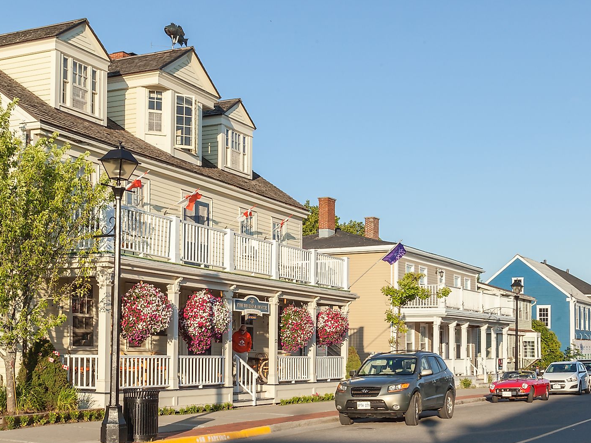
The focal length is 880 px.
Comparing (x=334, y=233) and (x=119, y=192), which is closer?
(x=119, y=192)

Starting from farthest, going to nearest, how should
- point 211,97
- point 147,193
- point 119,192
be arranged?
1. point 211,97
2. point 147,193
3. point 119,192

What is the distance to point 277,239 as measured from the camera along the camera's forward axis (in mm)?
31677

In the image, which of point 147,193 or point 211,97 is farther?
point 211,97

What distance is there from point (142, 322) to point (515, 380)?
18068 millimetres

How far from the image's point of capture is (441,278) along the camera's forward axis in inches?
1929

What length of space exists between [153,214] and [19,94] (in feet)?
15.9

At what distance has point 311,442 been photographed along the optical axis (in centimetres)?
1678

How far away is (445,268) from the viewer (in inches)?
1976

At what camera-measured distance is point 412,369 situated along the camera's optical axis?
70.4 ft

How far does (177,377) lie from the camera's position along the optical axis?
71.7 feet

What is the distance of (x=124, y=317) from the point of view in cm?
2022

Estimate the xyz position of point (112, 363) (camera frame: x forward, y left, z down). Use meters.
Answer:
(15.54, 3.26, 2.53)

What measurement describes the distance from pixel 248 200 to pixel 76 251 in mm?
11214

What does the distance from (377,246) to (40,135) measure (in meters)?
25.1

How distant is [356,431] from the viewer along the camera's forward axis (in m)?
19.2

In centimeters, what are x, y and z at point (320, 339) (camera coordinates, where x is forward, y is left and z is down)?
(2846, -81, 383)

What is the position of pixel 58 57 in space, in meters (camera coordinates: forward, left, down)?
(23.58, 6.41, -4.44)

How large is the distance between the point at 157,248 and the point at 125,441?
7.10 meters

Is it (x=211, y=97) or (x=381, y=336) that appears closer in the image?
(x=211, y=97)

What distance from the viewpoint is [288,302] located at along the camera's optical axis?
28678mm

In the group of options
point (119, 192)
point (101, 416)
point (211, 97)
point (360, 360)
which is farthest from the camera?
point (360, 360)

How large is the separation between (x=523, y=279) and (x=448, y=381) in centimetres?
5805
